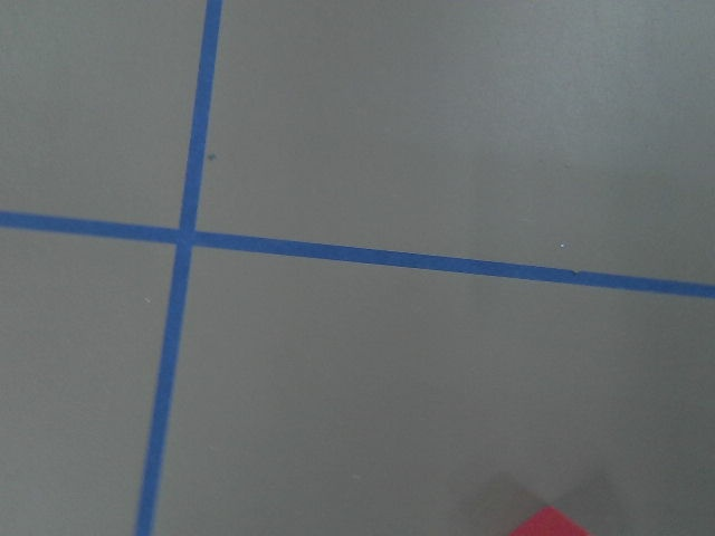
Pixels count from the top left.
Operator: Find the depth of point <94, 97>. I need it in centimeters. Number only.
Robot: 33.0
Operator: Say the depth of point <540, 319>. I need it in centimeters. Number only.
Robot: 36.2
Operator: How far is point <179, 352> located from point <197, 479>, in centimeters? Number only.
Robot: 7.9
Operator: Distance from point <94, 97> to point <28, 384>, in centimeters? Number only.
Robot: 18.3
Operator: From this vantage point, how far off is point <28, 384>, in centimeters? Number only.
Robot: 31.1
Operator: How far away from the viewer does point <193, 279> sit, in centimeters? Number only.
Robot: 33.0
